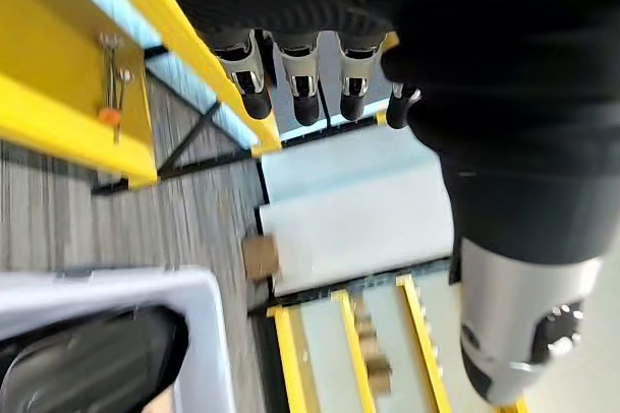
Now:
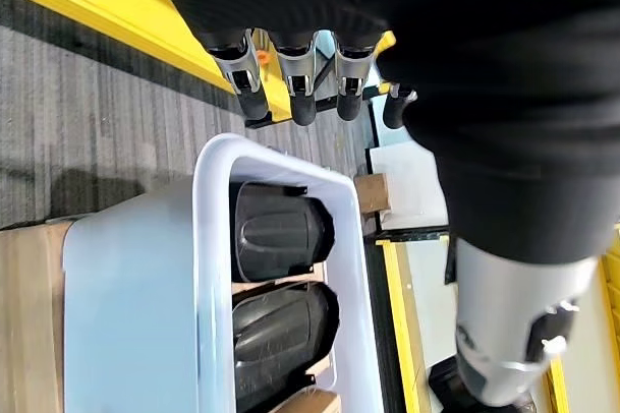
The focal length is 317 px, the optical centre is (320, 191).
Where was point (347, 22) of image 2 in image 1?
on the gripper
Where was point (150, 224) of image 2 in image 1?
out of view
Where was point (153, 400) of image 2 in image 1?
out of view
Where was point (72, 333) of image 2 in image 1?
out of view
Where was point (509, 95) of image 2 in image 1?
on the gripper
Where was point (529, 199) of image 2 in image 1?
on the gripper
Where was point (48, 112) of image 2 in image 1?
out of view
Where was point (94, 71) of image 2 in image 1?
out of view
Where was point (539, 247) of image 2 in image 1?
on the gripper
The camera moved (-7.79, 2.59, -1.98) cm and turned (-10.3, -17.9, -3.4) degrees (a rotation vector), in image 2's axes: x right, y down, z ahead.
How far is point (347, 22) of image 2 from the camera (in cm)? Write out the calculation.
In image 1: it moves with the camera, so can't triangulate
Depth by eye: about 7.7 cm
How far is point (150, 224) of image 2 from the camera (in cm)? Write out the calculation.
In image 1: out of view, so can't triangulate
Depth by eye: about 29.7 cm
